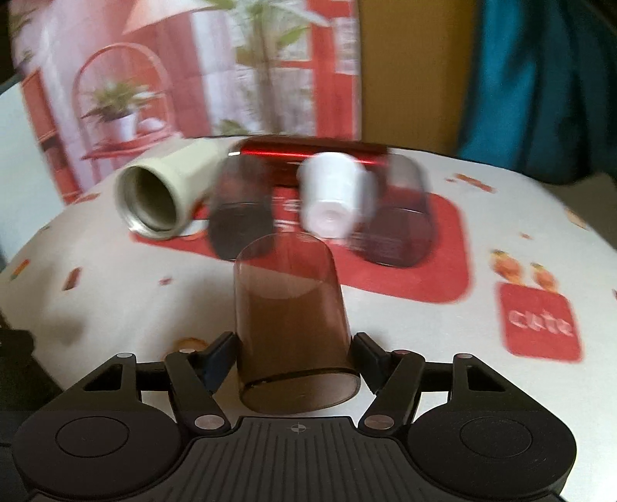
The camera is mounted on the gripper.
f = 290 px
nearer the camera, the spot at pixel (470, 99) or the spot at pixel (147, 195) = spot at pixel (147, 195)
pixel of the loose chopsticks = no loose chopsticks in this image
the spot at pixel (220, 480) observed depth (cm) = 3.9
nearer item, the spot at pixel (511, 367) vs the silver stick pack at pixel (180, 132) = not found
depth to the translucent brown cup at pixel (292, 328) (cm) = 11.5
